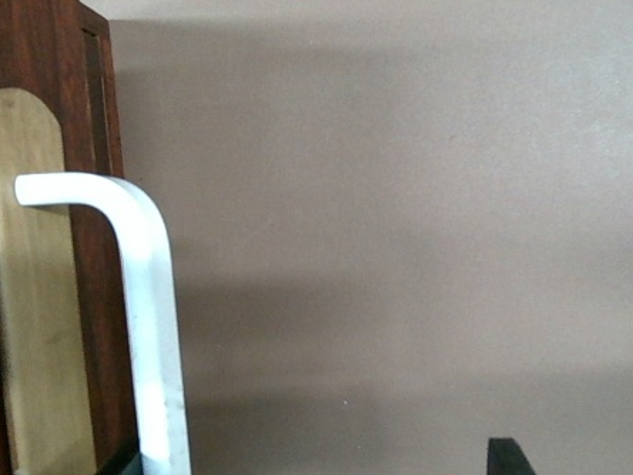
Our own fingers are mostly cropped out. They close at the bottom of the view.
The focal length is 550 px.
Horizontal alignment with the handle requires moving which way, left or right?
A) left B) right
A

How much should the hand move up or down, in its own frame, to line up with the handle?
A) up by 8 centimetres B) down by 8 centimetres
A

